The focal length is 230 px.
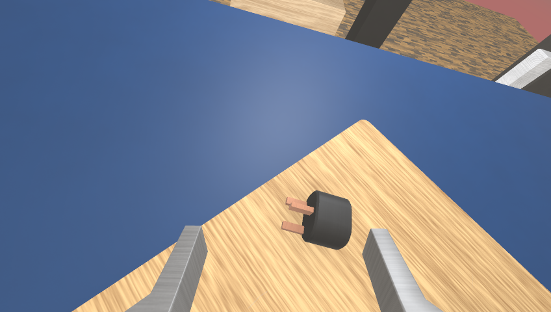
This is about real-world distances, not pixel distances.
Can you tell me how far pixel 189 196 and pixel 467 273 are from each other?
26.7cm

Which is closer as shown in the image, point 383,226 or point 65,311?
point 65,311

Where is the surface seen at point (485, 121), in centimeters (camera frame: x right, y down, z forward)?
(33.5, -5.4, 37.3)

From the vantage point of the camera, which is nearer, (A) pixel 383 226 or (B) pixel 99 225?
(B) pixel 99 225

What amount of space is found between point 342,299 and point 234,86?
23.6 cm

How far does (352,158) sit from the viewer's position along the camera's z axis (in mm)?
261

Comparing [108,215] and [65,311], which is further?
[108,215]

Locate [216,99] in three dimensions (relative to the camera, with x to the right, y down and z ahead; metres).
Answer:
(-0.065, -0.062, 0.257)

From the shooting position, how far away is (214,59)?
0.951ft

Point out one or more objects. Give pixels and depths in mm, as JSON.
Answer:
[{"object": "plug", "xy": [322, 220], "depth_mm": 176}]

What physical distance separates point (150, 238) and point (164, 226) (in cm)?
1.2

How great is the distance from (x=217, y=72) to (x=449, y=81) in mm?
402

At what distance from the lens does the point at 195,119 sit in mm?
236

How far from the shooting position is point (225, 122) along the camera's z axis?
0.800ft

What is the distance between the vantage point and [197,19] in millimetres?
324

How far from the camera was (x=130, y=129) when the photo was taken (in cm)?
21.3

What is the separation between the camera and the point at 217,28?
32.4 cm

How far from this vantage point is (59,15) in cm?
26.4
